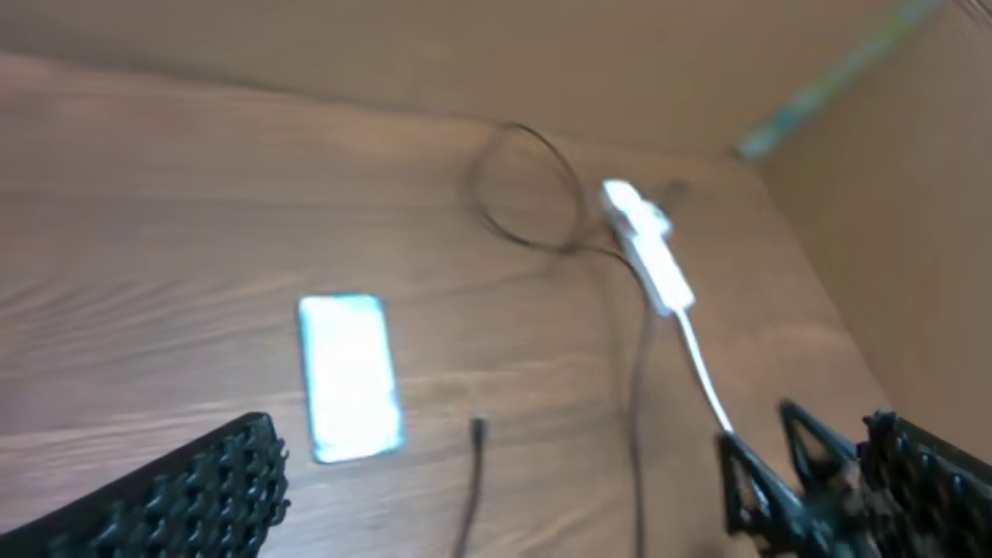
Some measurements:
If the camera were centred on the socket and should pan to centre the phone, which pan direction would be an error, right or left? Right.
Sweeping a vertical line from the image's left edge toward its right, would it reach the phone before the socket? Yes.
With focus locked on the phone, does the socket sit in front of the focus or behind the focus? Behind the focus.
